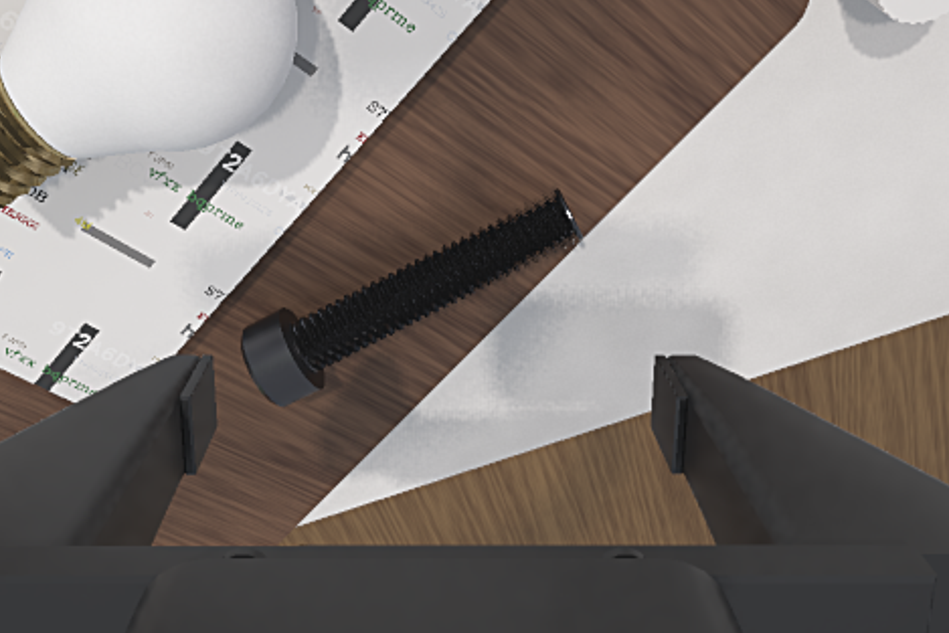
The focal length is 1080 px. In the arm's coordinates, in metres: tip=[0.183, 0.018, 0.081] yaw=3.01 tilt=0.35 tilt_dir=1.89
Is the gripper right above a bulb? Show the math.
Bulb: pixel (118, 51)
Going straight down, the gripper lands at: (357, 71)
Gap right in the image ~ -0.047 m
Gap up in the image ~ 0.030 m
Image right, in the arm's axes = (cos(yaw), sin(yaw)) = (cos(3.01), sin(3.01)) = (-0.991, 0.131)
Image up, in the arm's axes = (-sin(yaw), cos(yaw)) = (-0.131, -0.991)
Move = gap right * image right + gap up * image up = -0.047 * (-0.991, 0.131) + 0.030 * (-0.131, -0.991) = (0.043, -0.036) m
Goal = tip + move = (0.183, 0.018) + (0.043, -0.036) = (0.226, -0.018) m
Distance to move = sqrt(0.043**2 + (-0.036)**2) = 0.056 m
Lined up (within 0.02 m)? 0.056 >= 0.02, so no
